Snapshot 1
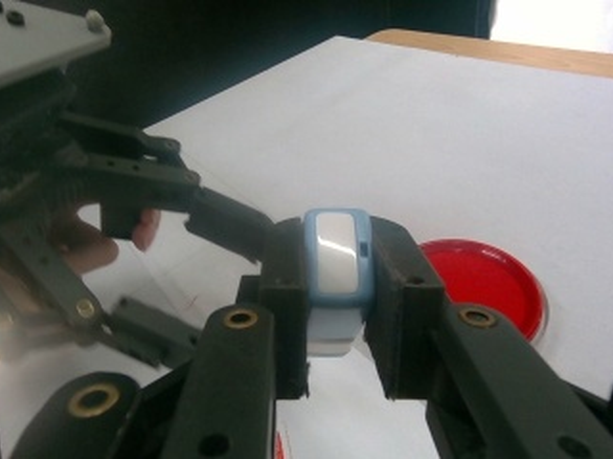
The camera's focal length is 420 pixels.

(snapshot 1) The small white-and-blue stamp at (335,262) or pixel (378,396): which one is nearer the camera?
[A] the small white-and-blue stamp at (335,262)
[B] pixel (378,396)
A
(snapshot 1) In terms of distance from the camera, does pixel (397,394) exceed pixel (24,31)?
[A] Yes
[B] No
B
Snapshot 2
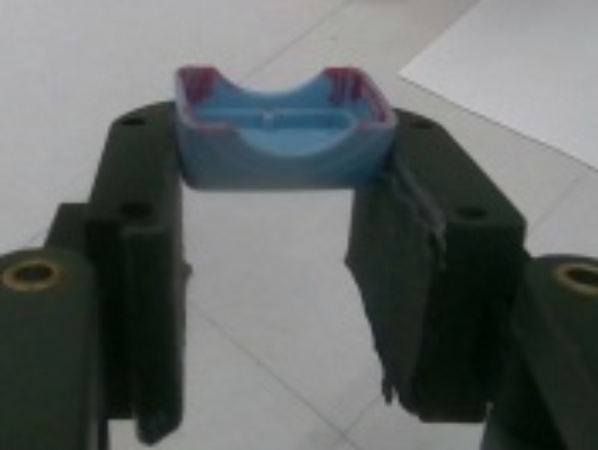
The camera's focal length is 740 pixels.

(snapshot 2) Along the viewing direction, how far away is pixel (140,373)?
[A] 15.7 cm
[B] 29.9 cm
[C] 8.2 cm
C
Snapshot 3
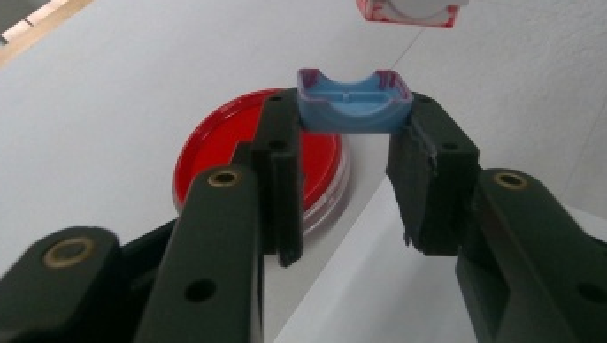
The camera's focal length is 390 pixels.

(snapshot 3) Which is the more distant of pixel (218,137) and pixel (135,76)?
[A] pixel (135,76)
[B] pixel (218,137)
A
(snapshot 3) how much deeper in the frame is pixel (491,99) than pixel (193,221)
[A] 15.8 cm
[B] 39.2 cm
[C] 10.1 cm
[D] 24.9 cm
C
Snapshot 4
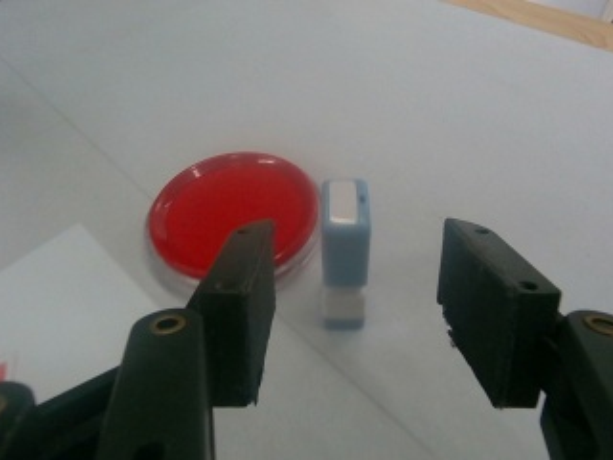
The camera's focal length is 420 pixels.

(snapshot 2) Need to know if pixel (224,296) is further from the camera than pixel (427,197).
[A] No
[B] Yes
B
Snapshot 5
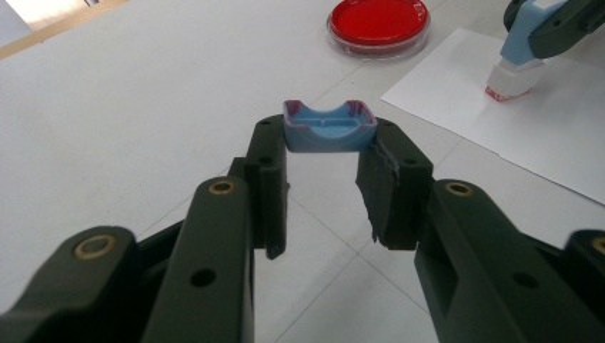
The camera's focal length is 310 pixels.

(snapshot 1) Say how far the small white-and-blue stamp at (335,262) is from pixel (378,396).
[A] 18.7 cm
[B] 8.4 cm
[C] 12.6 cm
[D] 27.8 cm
C
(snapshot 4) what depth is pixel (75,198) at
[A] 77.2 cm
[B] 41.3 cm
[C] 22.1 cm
C
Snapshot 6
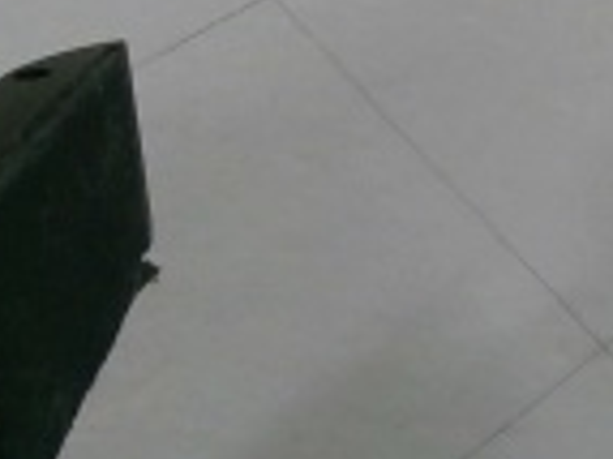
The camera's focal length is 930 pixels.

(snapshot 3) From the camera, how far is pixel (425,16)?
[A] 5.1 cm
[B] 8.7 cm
B
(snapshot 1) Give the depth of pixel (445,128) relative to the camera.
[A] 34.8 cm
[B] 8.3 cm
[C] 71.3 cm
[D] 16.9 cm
A
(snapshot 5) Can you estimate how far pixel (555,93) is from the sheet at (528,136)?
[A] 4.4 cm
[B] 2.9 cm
A
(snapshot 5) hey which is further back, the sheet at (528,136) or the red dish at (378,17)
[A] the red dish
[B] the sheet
A
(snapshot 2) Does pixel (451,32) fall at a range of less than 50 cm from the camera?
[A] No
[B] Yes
B
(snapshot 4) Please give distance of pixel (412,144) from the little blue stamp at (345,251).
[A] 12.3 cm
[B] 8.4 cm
A
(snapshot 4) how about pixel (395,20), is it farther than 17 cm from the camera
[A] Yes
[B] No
A
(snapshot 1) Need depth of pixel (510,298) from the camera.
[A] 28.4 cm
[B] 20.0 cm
B
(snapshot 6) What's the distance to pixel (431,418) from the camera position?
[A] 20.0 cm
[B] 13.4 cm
B
